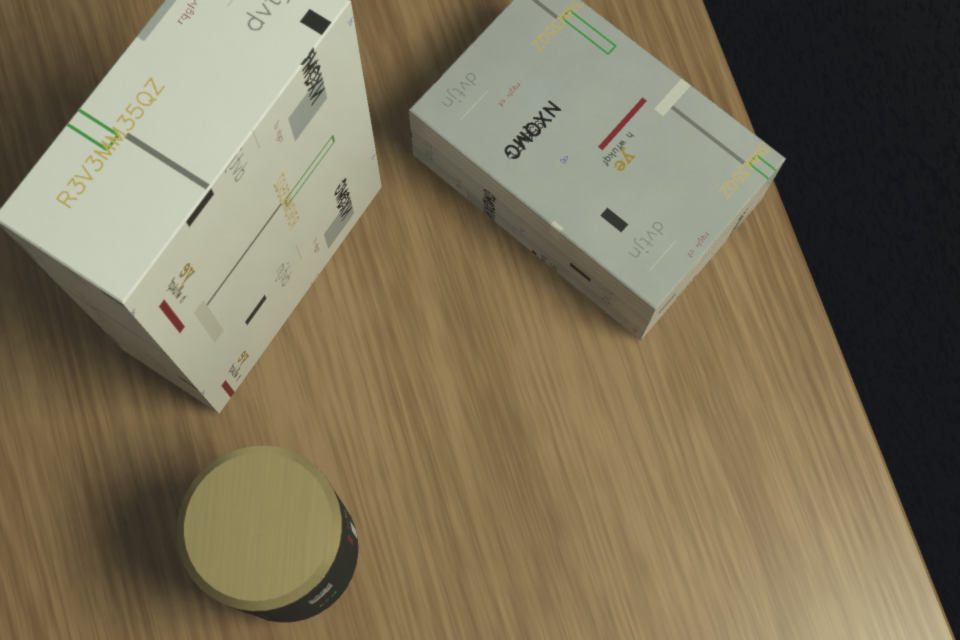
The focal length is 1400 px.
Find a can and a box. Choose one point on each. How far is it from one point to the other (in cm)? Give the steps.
Can: at (267, 535), depth ≈ 62.3 cm
Box: at (206, 183), depth ≈ 55.1 cm
Gap across the image ≈ 15.1 cm
Depth gap = 62.3 - 55.1 = 7.2 cm
Straight-line distance = sqrt(gap across the image^2 + depth gap^2) = sqrt(15.1^2 + 7.2^2) = 16.7 cm
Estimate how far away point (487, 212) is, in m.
0.774
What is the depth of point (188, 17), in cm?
57.0
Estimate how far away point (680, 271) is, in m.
0.705
